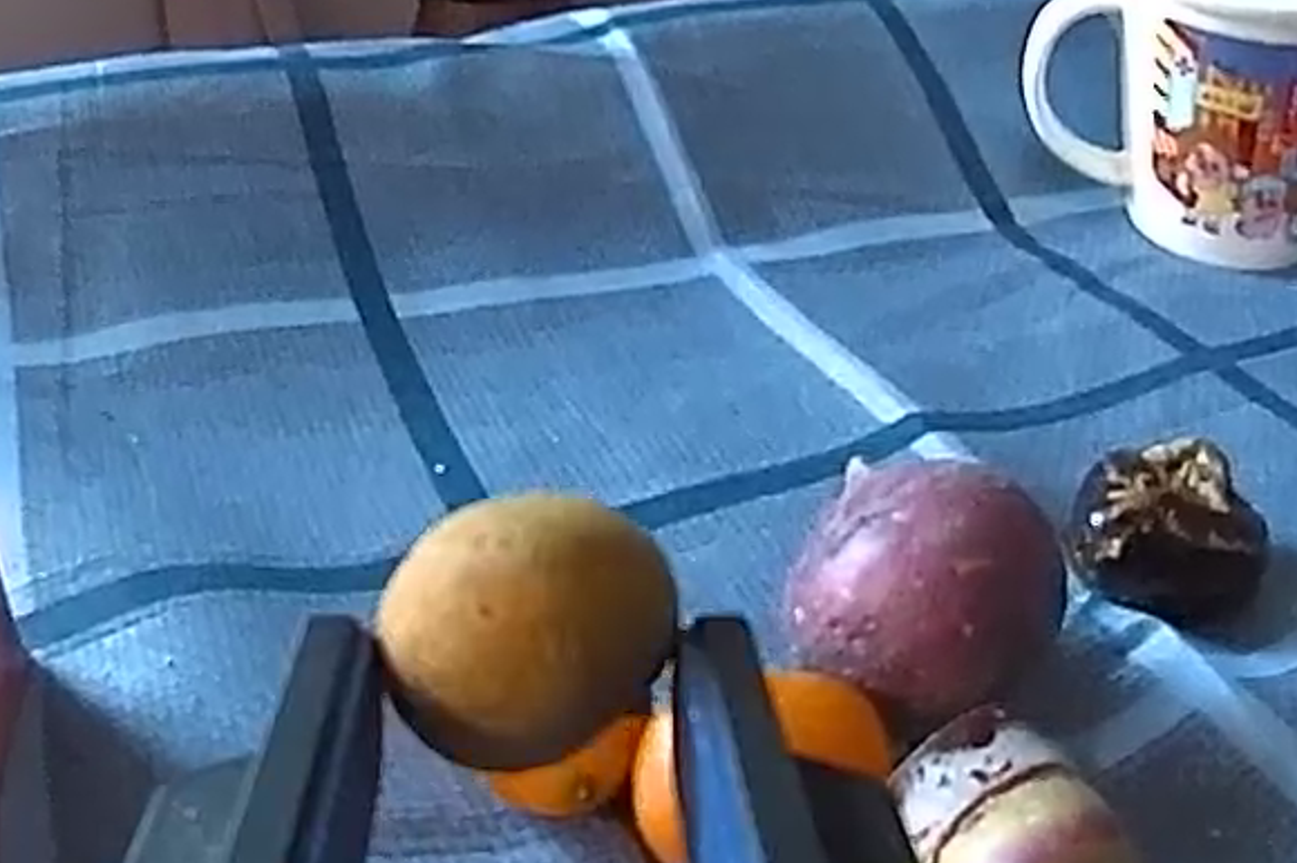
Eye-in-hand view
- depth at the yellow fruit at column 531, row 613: 11cm
